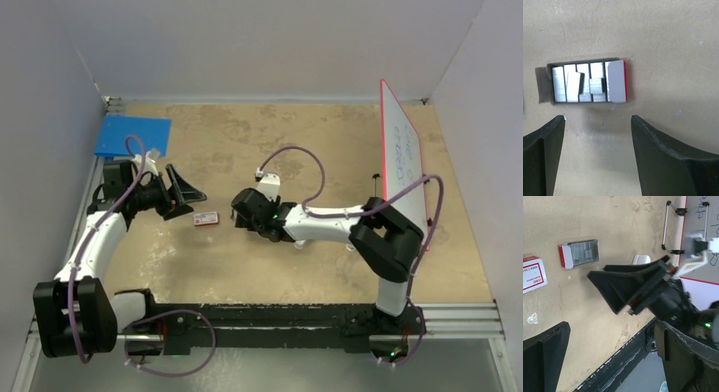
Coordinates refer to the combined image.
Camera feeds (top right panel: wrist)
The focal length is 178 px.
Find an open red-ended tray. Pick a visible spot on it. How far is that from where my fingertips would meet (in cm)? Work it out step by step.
Where the fingertips would meet: at (597, 119), depth ≈ 15.0 cm
Open red-ended tray: at (617, 81), depth ≈ 14.7 cm
Ahead = object depth - fingertip depth = 14.7 - 15.0 = -0.3 cm
Right of the fingertips ≈ 1.6 cm
Down from the fingertips ≈ -3.1 cm
Total distance = √(ahead² + right² + down²) = √((-0.3)² + 1.6² + (-3.1)²) = 3.5 cm
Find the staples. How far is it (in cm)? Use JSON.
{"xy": [580, 83], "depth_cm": 16.1}
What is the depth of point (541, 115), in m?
0.189
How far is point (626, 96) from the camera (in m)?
0.148
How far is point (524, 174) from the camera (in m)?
0.071
